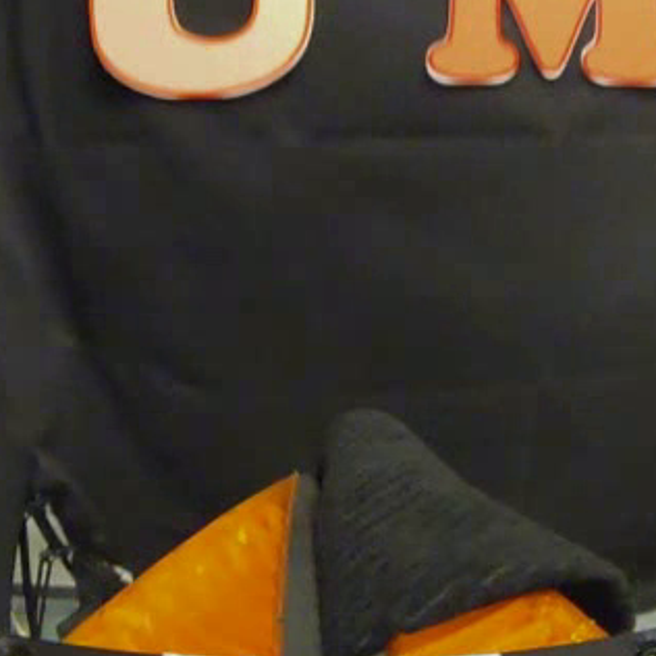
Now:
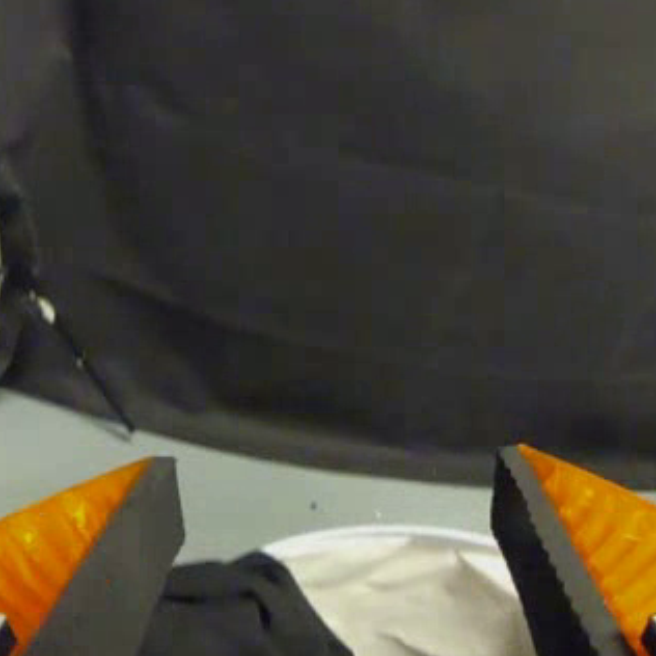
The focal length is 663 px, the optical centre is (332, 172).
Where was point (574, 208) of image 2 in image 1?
[622, 375]
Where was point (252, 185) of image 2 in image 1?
[298, 436]
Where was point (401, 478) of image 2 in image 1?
hidden
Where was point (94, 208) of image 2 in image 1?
[147, 480]
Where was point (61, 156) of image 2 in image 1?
[98, 437]
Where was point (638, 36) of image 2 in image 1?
[636, 193]
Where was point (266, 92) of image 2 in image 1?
[285, 346]
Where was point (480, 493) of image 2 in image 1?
hidden
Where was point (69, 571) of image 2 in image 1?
on the gripper
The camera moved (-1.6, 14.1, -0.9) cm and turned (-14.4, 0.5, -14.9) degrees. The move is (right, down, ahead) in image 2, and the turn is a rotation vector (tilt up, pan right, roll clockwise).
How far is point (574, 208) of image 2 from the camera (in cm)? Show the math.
Match in image 1: (622, 375)
Lens distortion: too large to triangulate
Depth ≈ 90.7 cm
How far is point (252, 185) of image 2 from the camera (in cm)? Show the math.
Match in image 1: (298, 436)
Lens distortion: too large to triangulate
Depth ≈ 92.0 cm
